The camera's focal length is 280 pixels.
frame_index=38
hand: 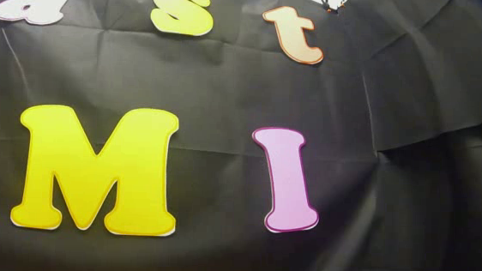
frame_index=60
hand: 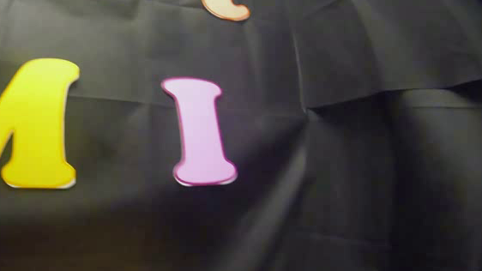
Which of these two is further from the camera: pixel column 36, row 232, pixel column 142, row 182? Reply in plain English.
I'd go with pixel column 142, row 182.
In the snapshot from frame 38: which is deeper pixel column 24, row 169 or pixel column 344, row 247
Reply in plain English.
Pixel column 344, row 247, I'd say.
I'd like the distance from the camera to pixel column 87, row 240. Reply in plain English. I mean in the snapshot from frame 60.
Maybe 18.9 in.
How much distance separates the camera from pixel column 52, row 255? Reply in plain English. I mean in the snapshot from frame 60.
It's about 16.7 in away.
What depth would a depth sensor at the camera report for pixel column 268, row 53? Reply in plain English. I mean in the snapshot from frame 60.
37.2 in, roughly.
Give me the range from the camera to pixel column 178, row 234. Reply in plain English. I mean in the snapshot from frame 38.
The depth is 22.3 in.
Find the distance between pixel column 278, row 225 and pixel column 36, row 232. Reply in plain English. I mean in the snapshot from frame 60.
About 27.0 in apart.
